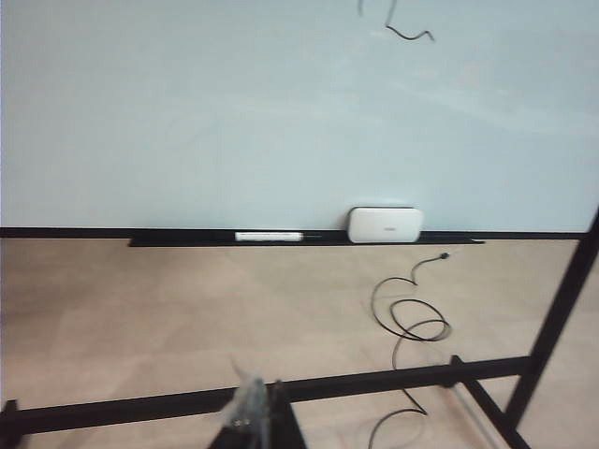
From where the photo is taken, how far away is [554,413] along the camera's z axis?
1316 millimetres

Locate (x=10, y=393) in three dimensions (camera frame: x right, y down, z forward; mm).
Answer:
(-817, 462, 1166)

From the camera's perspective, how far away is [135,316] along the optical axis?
151.0 cm

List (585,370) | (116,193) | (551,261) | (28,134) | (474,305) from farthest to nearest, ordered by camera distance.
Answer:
(551,261) → (474,305) → (585,370) → (116,193) → (28,134)

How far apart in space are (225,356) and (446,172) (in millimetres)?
979

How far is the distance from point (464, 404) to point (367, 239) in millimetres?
889

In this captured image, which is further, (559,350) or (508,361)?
(559,350)

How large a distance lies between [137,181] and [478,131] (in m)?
0.543

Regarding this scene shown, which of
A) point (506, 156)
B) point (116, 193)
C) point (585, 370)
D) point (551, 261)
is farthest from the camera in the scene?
point (551, 261)

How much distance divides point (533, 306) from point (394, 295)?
62.0cm

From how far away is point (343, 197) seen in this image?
2.293 ft

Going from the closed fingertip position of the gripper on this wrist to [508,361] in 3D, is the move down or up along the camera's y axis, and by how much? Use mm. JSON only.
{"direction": "down", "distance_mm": 284}

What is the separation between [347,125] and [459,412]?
1.037 m

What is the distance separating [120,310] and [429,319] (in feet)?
3.836

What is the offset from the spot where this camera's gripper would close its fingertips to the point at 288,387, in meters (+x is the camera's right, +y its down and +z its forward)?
(-0.029, 0.289, 0.763)

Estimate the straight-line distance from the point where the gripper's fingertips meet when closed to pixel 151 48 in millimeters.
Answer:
547

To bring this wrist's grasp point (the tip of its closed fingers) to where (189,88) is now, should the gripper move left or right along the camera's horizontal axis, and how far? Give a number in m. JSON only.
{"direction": "left", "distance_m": 0.148}

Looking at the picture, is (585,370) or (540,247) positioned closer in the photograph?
(585,370)

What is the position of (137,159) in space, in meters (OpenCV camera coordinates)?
(-0.237, -0.092, 0.592)

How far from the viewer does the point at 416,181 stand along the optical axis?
0.719 meters

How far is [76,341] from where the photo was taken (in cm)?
137.2

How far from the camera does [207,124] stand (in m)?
0.595

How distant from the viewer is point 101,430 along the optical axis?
1.097m

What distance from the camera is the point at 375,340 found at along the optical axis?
1.543 meters

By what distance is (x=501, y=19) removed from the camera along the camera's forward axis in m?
0.633

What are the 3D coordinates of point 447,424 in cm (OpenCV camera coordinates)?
(40.7, 57.7, 124.1)
